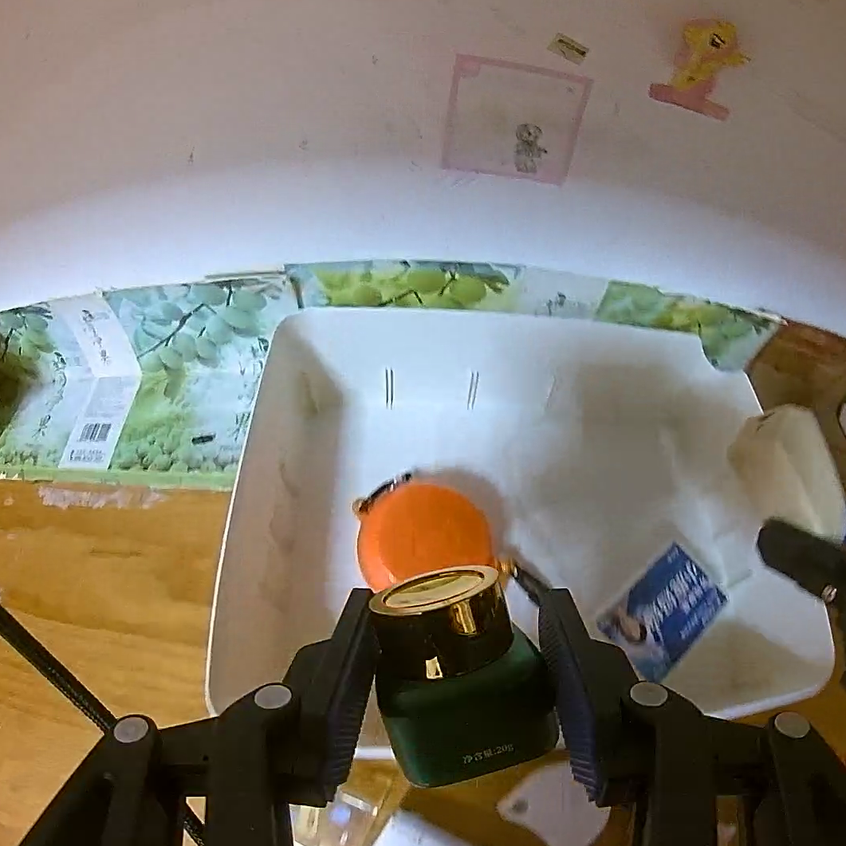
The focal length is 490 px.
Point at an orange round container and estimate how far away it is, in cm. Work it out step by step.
Location: (417, 529)
Endpoints: (356, 544), (484, 516)
Span in pixels = √((484 - 356)² + (544 - 516)²) = 131 px
True span ≈ 7.2 cm
Depth = focal length · true span / span in pixels = 490 · 7.2 / 131 = 26.9 cm
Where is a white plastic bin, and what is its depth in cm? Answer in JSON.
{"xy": [590, 438], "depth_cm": 35.8}
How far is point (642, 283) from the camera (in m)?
0.303
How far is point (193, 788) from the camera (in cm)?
6.2
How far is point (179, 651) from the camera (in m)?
0.254
